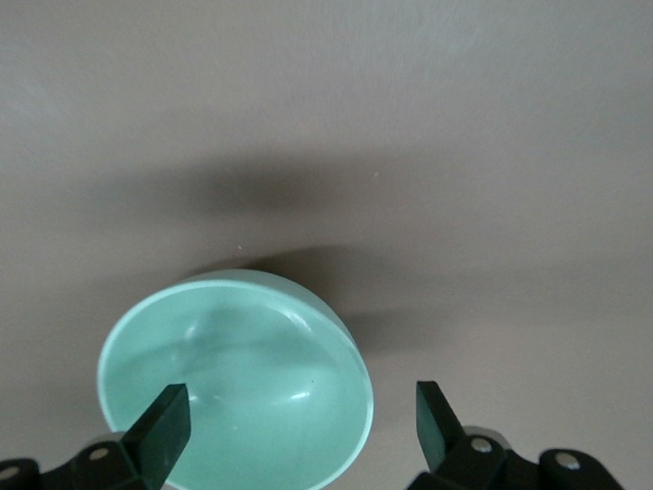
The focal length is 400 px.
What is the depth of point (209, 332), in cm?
22.9
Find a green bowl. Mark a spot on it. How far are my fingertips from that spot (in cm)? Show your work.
Where the fingertips would meet: pixel (303, 390), depth ~ 16.4 cm
Green bowl: pixel (268, 362), depth ~ 23.5 cm
Forward = object depth - fingertip depth = 23.5 - 16.4 = 7.1 cm
Right of the fingertips ~ -2.5 cm
Down from the fingertips ~ 1.0 cm
Straight-line distance = sqrt(forward**2 + right**2 + down**2) = sqrt(7.1**2 + (-2.5)**2 + 1.0**2) = 7.6 cm
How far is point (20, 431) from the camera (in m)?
0.27
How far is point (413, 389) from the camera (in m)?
0.25
